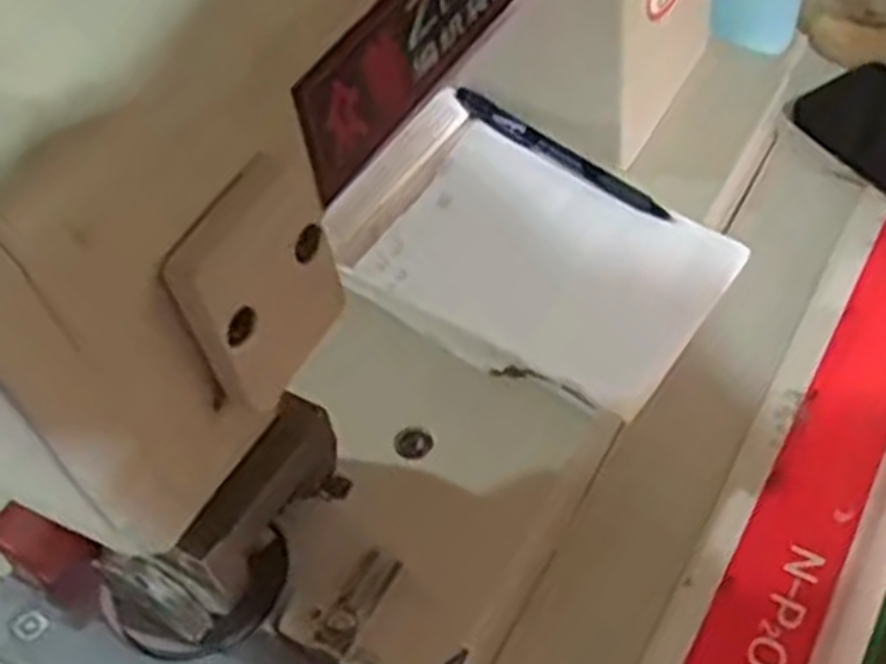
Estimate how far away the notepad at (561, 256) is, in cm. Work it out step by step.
Endpoints: (365, 169), (684, 349)
Physical size ≈ 18.9 cm
Size in pixels = √((684 − 365)² + (349 − 169)²) = 366 px
Focal length ≈ 1030 px
Distance from the camera = focal length × physical size / size in pixels = 1030 × 18.9 / 366 = 53.2 cm
